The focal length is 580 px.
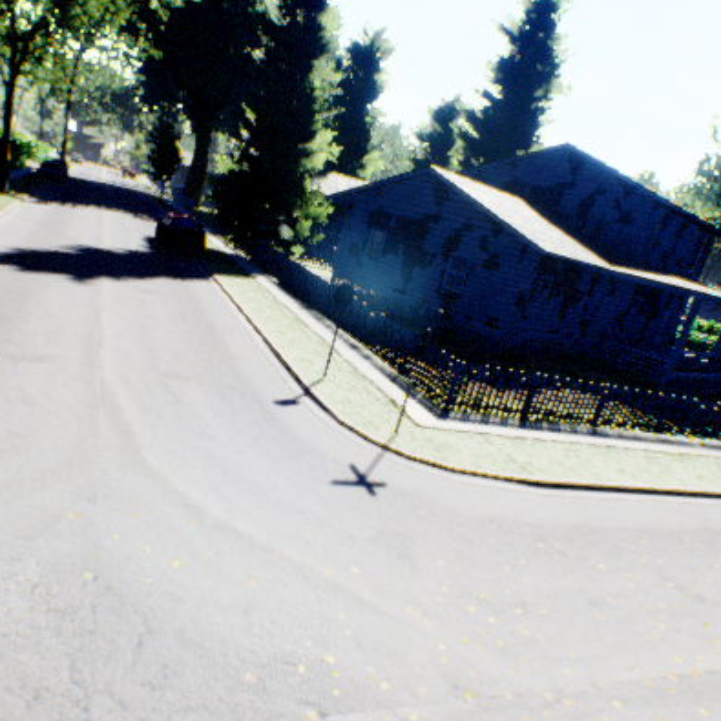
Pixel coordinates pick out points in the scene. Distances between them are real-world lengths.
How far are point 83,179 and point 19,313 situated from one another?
59306mm

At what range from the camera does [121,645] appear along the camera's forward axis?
503 centimetres

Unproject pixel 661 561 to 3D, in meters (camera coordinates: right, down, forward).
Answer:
(4.82, 3.23, 9.76)

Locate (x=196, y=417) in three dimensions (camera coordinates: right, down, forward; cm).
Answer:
(-292, 99, 1012)

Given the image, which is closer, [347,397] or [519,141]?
[347,397]

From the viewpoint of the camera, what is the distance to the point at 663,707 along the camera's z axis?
633cm

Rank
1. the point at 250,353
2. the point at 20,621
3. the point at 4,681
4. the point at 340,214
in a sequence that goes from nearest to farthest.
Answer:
the point at 4,681 → the point at 20,621 → the point at 250,353 → the point at 340,214

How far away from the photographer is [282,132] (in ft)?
96.6

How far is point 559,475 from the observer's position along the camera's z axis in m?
12.0

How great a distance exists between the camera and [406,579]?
720 cm

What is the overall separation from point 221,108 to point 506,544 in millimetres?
63634

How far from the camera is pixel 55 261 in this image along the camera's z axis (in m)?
19.3

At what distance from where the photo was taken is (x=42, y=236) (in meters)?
23.4

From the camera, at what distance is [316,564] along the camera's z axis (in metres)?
6.96

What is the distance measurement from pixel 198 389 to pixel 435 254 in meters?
16.5

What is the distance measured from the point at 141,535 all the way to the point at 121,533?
0.73 feet

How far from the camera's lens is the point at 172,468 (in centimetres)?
819

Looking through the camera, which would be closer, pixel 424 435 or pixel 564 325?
pixel 424 435

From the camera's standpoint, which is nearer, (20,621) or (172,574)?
(20,621)

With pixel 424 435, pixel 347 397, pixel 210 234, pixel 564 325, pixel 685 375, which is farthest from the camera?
pixel 210 234

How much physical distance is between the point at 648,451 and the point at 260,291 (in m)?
15.0

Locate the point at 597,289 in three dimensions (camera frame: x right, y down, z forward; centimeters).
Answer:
(1116, -339, 2848)

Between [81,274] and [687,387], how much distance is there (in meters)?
25.0
